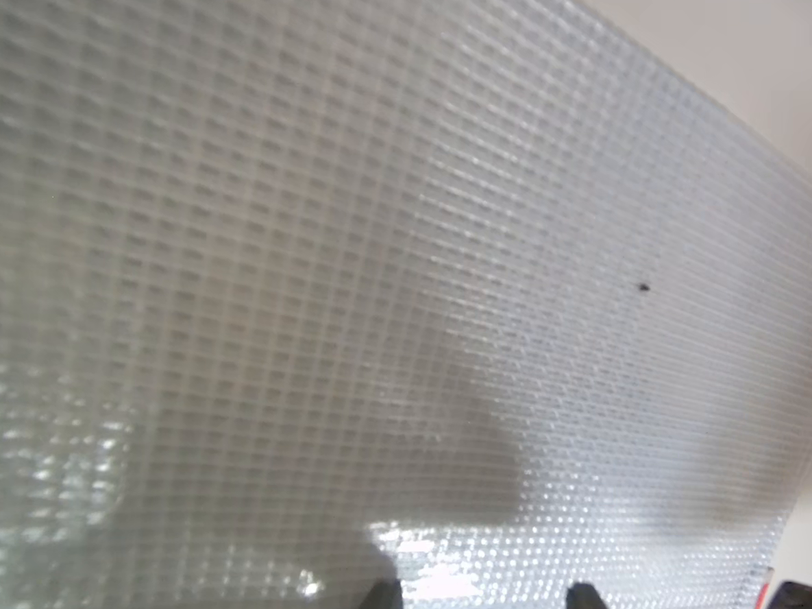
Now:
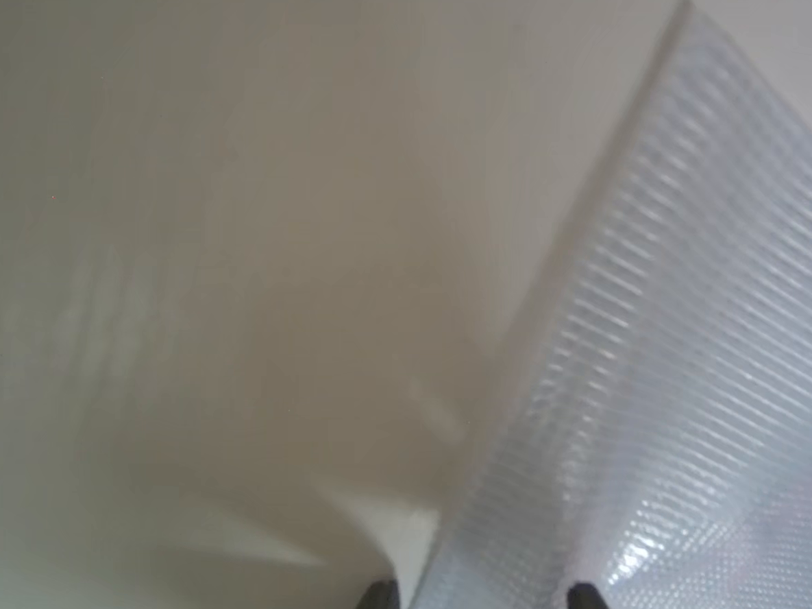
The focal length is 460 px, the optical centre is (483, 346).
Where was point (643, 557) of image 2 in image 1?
out of view
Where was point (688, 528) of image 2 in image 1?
out of view
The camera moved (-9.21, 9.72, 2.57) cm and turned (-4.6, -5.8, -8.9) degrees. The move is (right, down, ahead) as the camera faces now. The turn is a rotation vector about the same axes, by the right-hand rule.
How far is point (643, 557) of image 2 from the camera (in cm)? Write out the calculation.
Match in image 1: out of view, so can't triangulate
Depth by eye: about 10.6 cm
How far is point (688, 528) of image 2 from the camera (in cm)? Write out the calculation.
Match in image 1: out of view, so can't triangulate
Depth by eye: about 10.8 cm
